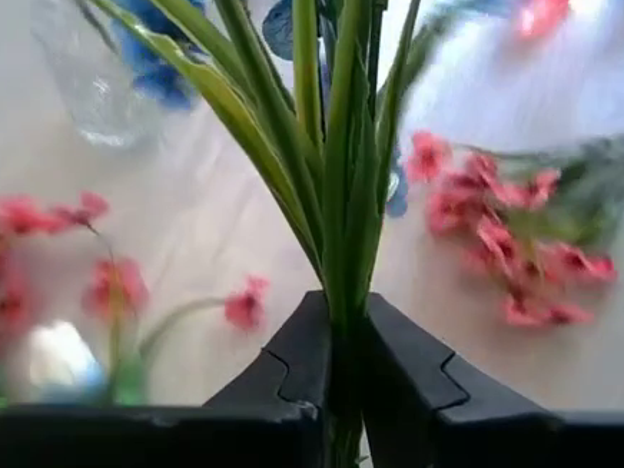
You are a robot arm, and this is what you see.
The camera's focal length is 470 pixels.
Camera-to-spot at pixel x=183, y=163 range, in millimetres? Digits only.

325

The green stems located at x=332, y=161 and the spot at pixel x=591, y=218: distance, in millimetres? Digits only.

327

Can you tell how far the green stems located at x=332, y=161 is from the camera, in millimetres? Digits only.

95

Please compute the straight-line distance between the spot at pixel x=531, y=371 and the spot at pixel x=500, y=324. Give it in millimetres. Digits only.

33

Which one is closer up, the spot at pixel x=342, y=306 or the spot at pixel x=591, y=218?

spot at pixel x=342, y=306

